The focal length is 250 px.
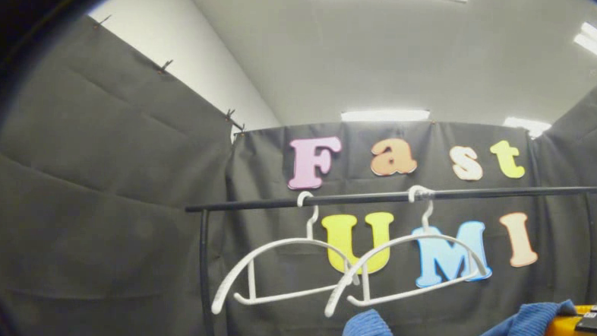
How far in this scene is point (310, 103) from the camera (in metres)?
3.06

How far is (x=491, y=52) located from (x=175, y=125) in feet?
8.47

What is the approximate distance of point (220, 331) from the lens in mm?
795

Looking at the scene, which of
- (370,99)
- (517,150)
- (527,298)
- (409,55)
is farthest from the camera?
(370,99)

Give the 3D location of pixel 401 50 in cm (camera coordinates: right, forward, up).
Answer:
(91.2, 200.2, 138.2)

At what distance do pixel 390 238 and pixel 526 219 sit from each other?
0.70m

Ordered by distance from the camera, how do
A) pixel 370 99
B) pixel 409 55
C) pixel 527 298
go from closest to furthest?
1. pixel 527 298
2. pixel 409 55
3. pixel 370 99

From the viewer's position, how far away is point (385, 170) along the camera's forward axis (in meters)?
1.15

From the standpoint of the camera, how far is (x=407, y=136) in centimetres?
121.5

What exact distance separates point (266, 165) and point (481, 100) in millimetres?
2484

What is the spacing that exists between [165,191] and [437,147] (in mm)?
1329

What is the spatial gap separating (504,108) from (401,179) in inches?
89.23

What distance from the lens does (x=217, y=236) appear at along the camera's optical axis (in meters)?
1.12

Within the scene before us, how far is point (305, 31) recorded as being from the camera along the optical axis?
80.57 inches

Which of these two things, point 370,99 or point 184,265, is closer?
point 184,265

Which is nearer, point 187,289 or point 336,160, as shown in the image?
point 187,289

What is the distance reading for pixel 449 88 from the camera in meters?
2.19

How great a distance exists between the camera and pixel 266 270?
963 millimetres

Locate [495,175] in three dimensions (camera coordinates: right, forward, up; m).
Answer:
(0.969, 0.924, 0.004)

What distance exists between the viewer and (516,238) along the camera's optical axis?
0.71 m

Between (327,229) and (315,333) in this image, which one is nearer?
(315,333)

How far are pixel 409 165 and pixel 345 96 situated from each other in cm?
198.6

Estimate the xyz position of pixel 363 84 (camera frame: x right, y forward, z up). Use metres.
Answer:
(0.688, 2.597, 1.117)
